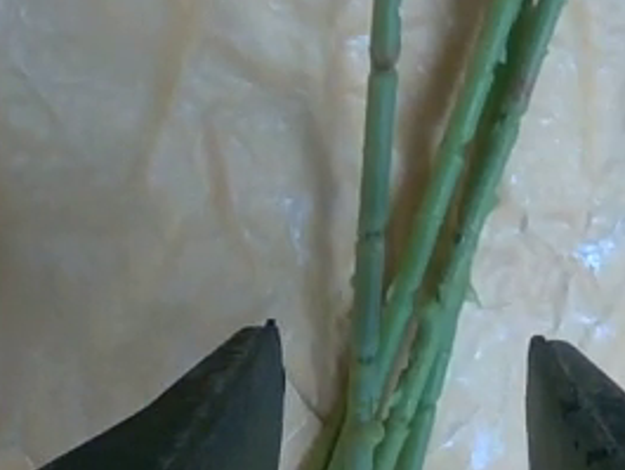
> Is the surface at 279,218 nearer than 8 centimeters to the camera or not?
No
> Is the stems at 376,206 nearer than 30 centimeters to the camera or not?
Yes
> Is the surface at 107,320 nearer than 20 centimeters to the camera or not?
Yes
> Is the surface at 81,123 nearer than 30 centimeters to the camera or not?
Yes
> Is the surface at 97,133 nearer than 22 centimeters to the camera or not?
Yes
